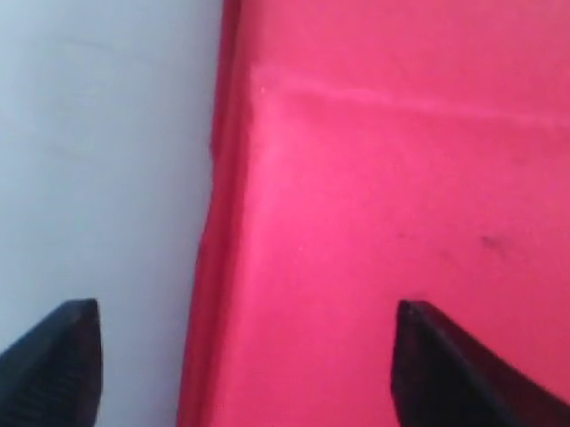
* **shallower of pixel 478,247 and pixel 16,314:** pixel 16,314
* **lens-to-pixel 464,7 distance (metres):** 0.176
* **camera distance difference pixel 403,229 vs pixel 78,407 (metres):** 0.080
